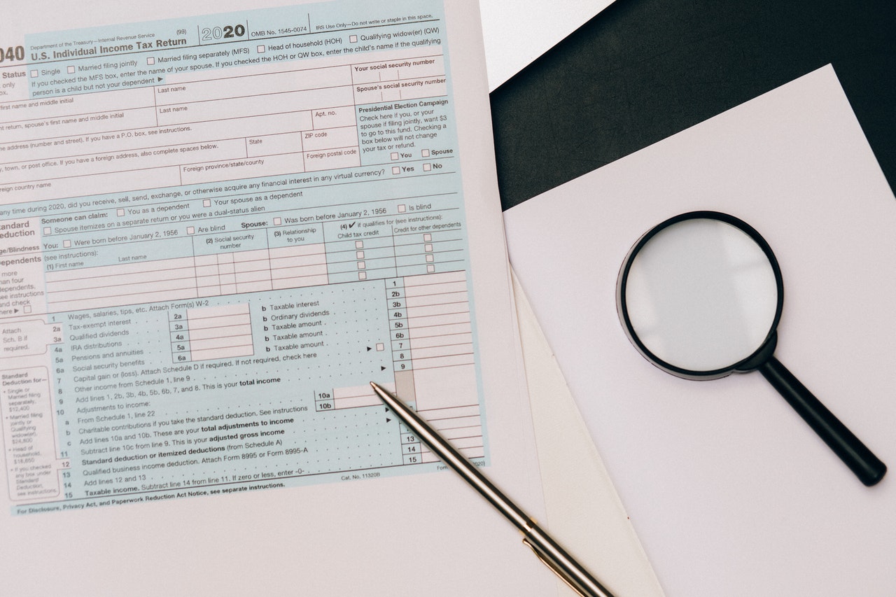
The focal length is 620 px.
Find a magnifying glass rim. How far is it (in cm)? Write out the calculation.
Pixel: (624, 286)
Endpoints: (645, 357), (751, 227)
Span in the image = sqrt((751 - 645)**2 + (357 - 227)**2) = 168 px
Physical span ~ 6.9 cm
Distance = focal length * physical span / span in the image = 620 * 6.9 / 168 = 25.5 cm
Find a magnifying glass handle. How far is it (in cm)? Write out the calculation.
Pixel: (824, 423)
Endpoints: (765, 362), (880, 479)
Span in the image = sqrt((880 - 765)**2 + (479 - 362)**2) = 164 px
Physical span ~ 6.8 cm
Distance = focal length * physical span / span in the image = 620 * 6.8 / 164 = 25.7 cm
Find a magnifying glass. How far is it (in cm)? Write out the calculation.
Pixel: (719, 313)
Endpoints: (643, 236), (877, 481)
Span in the image = sqrt((877 - 643)**2 + (481 - 236)**2) = 339 px
Physical span ~ 14.0 cm
Distance = focal length * physical span / span in the image = 620 * 14.0 / 339 = 25.6 cm
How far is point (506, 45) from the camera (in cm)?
27.7
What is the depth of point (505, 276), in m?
0.275
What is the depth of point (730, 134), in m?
0.271
